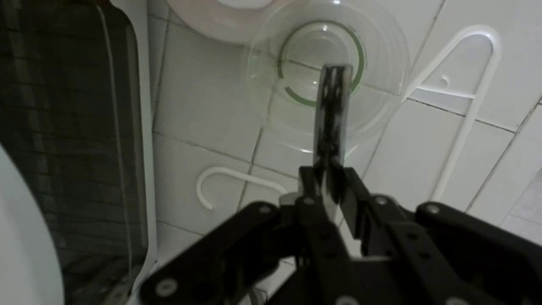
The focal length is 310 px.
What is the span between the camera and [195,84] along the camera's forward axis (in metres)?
0.312

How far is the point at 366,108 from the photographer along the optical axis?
0.973 ft

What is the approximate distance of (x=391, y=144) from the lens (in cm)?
30.7

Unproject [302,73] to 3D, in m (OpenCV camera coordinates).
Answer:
(0.029, -0.076, 0.293)

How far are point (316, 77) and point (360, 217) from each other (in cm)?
18.3

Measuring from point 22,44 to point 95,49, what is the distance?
0.208ft

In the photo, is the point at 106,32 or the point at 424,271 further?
the point at 106,32

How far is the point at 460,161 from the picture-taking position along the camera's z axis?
30.4 cm

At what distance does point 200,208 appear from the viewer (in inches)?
14.44

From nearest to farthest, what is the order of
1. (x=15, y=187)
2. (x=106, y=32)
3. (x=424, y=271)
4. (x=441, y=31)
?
(x=424, y=271) → (x=15, y=187) → (x=106, y=32) → (x=441, y=31)

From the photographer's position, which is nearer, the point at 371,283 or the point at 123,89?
the point at 371,283

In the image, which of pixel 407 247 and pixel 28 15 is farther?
pixel 28 15

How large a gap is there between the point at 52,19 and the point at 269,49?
0.174 m

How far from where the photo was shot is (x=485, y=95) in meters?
0.278

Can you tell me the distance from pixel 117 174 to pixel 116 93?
7.8 cm

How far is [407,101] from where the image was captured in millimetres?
289

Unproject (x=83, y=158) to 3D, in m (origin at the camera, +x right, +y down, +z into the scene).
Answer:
(-0.179, 0.005, 0.296)

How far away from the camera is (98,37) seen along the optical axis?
0.241m

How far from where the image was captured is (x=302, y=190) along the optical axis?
5.69 inches

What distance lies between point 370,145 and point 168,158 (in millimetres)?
218

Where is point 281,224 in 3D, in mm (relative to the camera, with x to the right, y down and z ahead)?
(4, 28, 121)

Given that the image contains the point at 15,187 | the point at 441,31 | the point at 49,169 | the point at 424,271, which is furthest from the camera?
the point at 49,169

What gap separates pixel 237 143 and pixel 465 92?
221 mm
